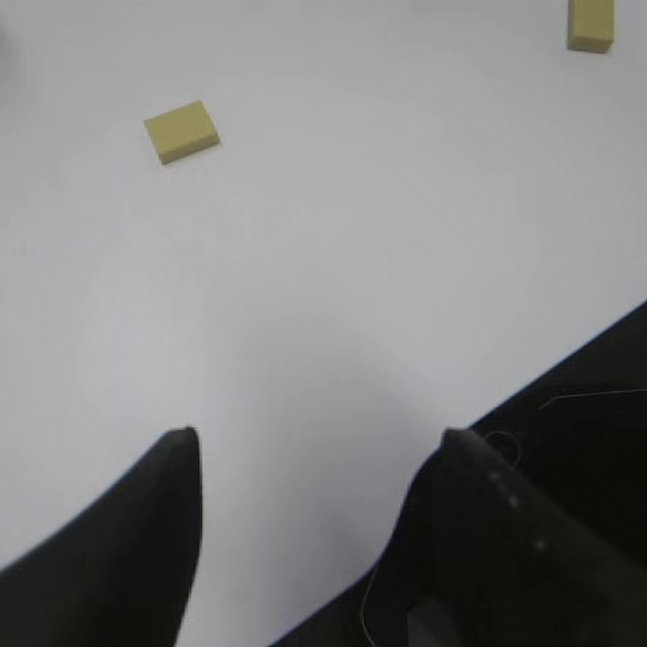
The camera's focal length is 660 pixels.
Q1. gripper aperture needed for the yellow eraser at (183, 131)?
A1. 3.1 cm

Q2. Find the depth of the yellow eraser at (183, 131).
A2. 33.6 cm

